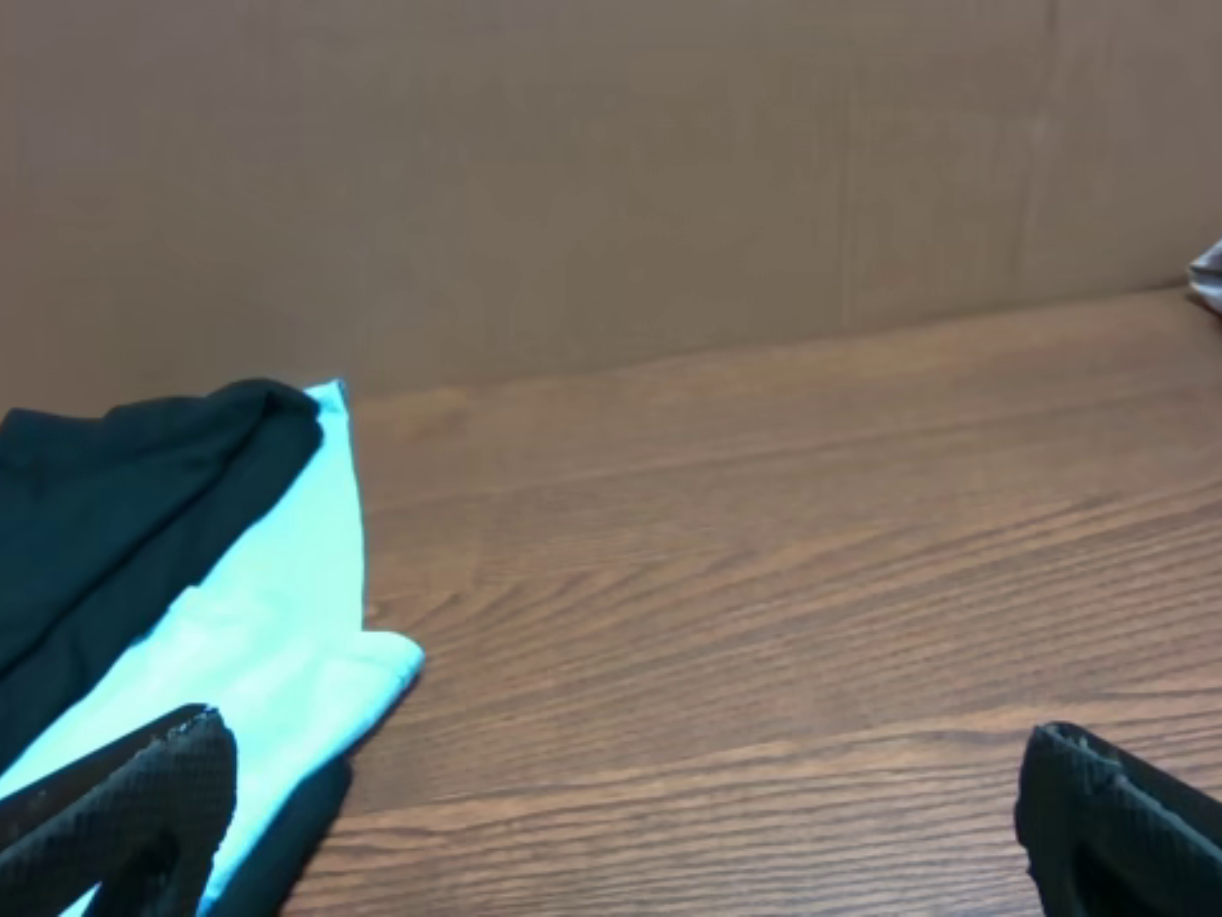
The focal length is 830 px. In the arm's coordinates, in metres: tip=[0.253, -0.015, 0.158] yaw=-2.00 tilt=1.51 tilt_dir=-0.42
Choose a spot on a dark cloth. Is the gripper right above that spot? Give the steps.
Dark cloth: at (268, 869)
Where the gripper would land: below the picture
Offset right in the picture ≈ -0.133 m
Offset up in the picture ≈ 0.101 m
Picture right, in the arm's axes = (cos(yaw), sin(yaw)) = (cos(-2.00), sin(-2.00)) = (-0.416, -0.909)
Picture up, in the arm's axes = (-sin(yaw), cos(yaw)) = (0.909, -0.416)
Move = offset right × picture right + offset up × picture up = -0.133 × (-0.416, -0.909) + 0.101 × (0.909, -0.416) = (0.147, 0.079) m
Target = tip + move = (0.253, -0.015) + (0.147, 0.079) = (0.400, 0.064) m
Distance to move = √(0.147² + 0.079²) = 0.167 m
Lined up (within 0.02 m)? 0.167 ≥ 0.02, so no
